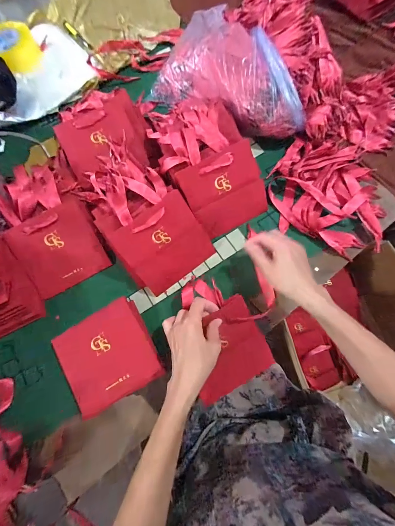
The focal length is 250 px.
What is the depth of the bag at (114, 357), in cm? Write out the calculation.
Endpoints: (66, 380), (148, 332)
True span ≈ 15.9 cm
Span in pixels = √((148 - 66)² + (380 - 332)²) = 95 px
Depth = focal length × true span / span in pixels = 250 × 15.9 / 95 = 41.8 cm
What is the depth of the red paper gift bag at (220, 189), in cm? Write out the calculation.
Endpoints: (187, 204), (258, 165)
True span ≈ 14.7 cm
Span in pixels = √((258 - 187)² + (204 - 165)²) = 81 px
Depth = focal length × true span / span in pixels = 250 × 14.7 / 81 = 45.4 cm
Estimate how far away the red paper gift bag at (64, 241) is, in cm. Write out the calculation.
Endpoints: (19, 261), (92, 220)
True span ≈ 15.5 cm
Span in pixels = √((92 - 19)² + (261 - 220)²) = 84 px
Depth = focal length × true span / span in pixels = 250 × 15.5 / 84 = 46.1 cm
